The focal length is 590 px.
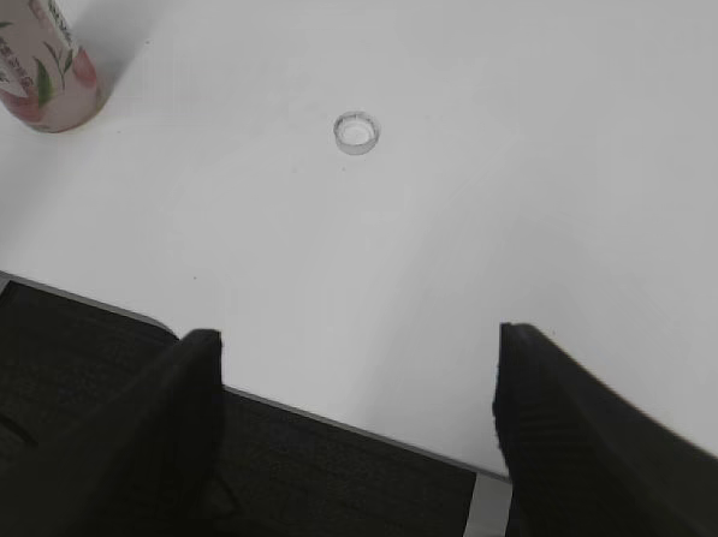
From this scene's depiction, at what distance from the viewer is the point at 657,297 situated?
0.36m

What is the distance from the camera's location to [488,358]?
34.3 cm

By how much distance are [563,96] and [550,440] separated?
1.243 ft

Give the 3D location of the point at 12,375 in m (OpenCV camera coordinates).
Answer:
(-0.627, 0.193, 1.097)

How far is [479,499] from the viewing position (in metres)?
0.93

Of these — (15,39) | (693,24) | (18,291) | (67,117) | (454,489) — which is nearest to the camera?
(15,39)

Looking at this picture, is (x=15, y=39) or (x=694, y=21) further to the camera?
(x=694, y=21)

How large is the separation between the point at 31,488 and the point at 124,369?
110.8cm

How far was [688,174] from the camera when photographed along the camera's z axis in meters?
0.39

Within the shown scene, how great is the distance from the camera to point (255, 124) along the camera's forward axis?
0.41 m

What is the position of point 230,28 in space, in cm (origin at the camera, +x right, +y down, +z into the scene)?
(-9.9, -18.6, 45.4)

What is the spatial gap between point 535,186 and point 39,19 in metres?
0.32

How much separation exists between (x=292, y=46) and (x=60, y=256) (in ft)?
0.73

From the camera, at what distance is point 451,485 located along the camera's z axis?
99.3 centimetres

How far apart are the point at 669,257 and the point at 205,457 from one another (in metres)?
0.34

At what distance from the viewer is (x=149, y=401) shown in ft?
0.29

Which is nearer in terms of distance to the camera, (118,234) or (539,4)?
(118,234)

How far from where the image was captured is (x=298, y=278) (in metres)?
0.37

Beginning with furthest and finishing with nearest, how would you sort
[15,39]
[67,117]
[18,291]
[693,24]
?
[18,291]
[693,24]
[67,117]
[15,39]

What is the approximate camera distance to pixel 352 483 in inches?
39.36

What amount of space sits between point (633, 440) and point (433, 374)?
265 mm

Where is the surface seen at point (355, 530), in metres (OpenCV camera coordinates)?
(-0.005, 0.422, 0.973)

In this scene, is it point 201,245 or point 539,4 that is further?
point 539,4
